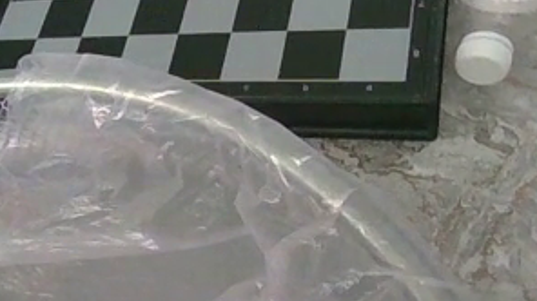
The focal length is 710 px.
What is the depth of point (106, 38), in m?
0.523
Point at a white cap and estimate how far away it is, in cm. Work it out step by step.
Location: (487, 57)
Endpoints: (456, 51), (510, 65)
Size in pixels = √((510 - 456)² + (65 - 51)²) = 56 px
Actual size ≈ 3.2 cm
Depth = focal length × actual size / size in pixels = 710 × 3.2 / 56 = 40.6 cm
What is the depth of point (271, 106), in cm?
45.8
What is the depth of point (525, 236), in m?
0.405
